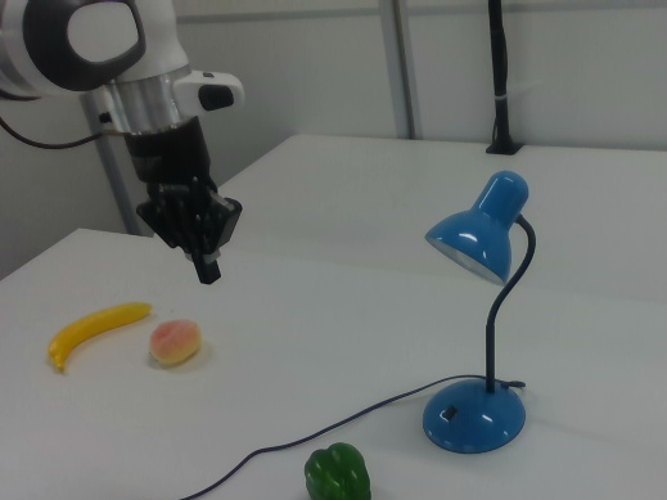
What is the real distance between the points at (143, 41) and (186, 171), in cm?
13.1
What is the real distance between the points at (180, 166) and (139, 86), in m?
0.084
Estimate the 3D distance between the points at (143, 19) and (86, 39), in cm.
7.8
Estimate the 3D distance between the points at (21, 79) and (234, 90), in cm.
19.1
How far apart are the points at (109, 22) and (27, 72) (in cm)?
7.9
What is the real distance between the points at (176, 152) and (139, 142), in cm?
3.7
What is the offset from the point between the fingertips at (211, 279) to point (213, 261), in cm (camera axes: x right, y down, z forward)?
0.8, -1.9, -2.1
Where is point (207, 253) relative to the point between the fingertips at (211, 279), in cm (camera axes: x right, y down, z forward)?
0.3, -2.7, -2.9
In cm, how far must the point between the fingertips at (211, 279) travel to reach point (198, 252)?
4.3
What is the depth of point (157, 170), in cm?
76.9
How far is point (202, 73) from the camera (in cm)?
77.2
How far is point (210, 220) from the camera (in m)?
0.837
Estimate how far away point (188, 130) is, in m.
0.770
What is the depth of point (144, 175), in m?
0.779
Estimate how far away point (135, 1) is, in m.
0.694
